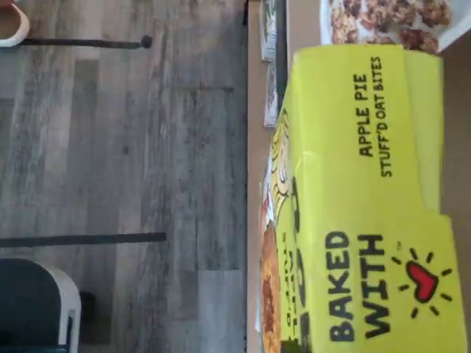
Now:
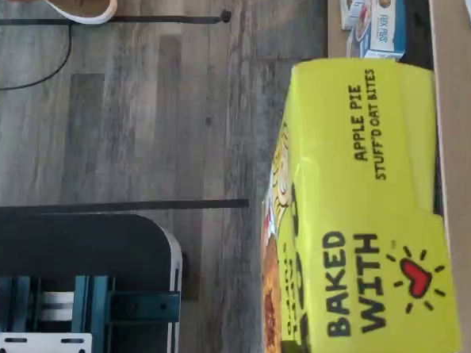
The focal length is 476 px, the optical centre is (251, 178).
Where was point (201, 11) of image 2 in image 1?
[121, 36]
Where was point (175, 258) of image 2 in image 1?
[68, 306]
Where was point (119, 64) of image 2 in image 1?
[30, 89]
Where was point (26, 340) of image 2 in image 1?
out of view
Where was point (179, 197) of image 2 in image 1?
[91, 232]
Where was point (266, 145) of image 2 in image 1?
[187, 176]
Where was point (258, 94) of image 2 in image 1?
[178, 122]
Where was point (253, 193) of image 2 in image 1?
[171, 225]
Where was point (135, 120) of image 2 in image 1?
[45, 149]
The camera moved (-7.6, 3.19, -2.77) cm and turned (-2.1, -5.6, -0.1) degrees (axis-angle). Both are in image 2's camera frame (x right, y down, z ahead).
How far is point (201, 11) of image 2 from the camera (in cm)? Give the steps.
In image 1: (121, 36)
Lens distortion: small
Corrected for the turn = (121, 36) rotated by (2.1, 5.6, 0.1) degrees = (169, 20)
Parallax in x = 169 - 201 = -32 px
Pixels from centre = 169 - 251 = -82 px
Depth = (focal length * move right - pixels from centre * move ahead) / parallax = (476 * (-7.6) - (-82) * (-2.77)) / (-32) = (-3617.6 - 227.14) / (-32) = -3844.74 / (-32) = 120.1 cm
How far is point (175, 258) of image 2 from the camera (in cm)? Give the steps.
In image 1: (68, 306)
Lens distortion: small
Corrected for the turn = (68, 306) rotated by (2.1, 5.6, 0.1) degrees = (121, 283)
Parallax in x = 121 - 175 = -54 px
Pixels from centre = 121 - 251 = -130 px
Depth = (focal length * move right - pixels from centre * move ahead) / parallax = (476 * (-7.6) - (-130) * (-2.77)) / (-54) = (-3617.6 - 360.1) / (-54) = -3977.7 / (-54) = 73.7 cm
